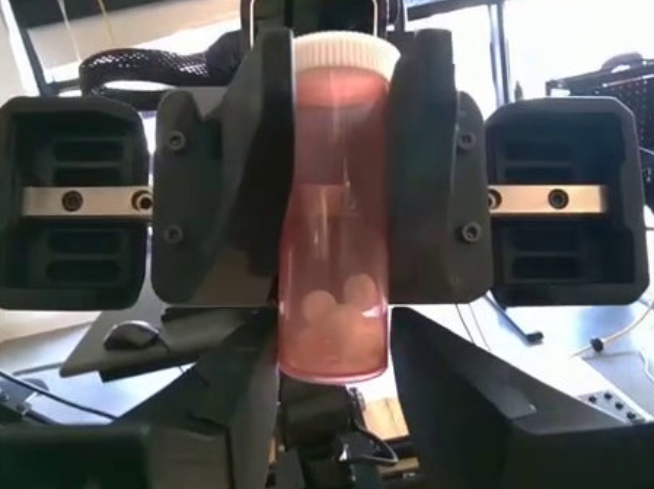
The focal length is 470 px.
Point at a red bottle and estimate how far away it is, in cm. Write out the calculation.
Pixel: (331, 214)
Endpoints: (330, 384), (343, 32)
Apparent span = √((343 - 330)² + (384 - 32)²) = 352 px
Actual span ≈ 7.5 cm
Distance = focal length · actual span / apparent span = 470 · 7.5 / 352 = 10.0 cm
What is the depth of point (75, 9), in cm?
320.7
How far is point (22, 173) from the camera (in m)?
0.13
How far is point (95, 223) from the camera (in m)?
0.13
